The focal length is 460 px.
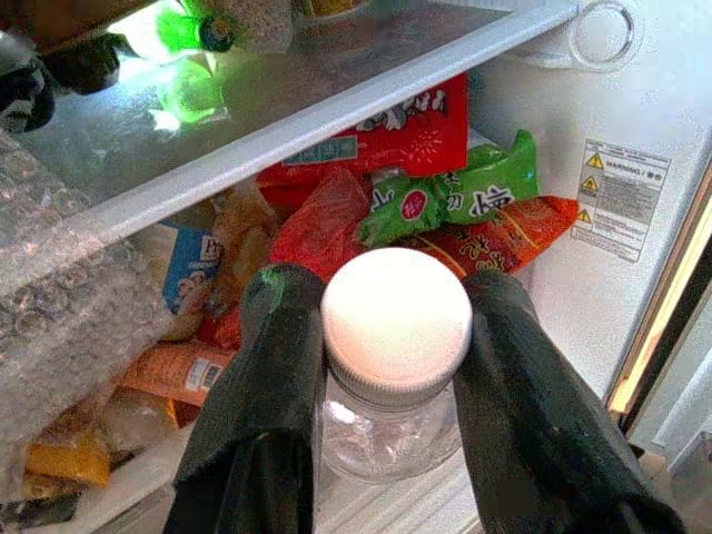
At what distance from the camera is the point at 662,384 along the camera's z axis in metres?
0.476

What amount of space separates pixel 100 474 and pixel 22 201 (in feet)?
0.776

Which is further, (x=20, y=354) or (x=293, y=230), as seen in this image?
(x=293, y=230)

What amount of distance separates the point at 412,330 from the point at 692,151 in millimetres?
355

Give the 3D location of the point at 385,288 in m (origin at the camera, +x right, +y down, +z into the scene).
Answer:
(0.005, 0.004, 0.086)

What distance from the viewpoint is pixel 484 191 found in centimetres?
37.5

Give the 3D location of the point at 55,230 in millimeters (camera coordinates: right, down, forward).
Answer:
(-125, -15, 184)

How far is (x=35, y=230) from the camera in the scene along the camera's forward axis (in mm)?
175

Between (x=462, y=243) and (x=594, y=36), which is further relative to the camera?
(x=462, y=243)

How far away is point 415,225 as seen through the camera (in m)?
0.377

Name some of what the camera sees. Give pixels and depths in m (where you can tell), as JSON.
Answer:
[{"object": "small clear bottle", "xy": [384, 435]}, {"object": "white cap", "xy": [397, 317], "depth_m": 0.082}]

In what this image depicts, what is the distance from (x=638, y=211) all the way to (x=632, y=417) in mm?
292

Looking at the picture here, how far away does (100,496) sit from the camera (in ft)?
1.100

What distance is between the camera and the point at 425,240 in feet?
1.383

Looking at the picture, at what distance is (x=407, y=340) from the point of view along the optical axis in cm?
8.0

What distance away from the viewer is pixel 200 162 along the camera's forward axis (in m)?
0.264

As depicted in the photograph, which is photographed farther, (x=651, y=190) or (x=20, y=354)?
(x=651, y=190)

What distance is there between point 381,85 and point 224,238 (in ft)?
0.628
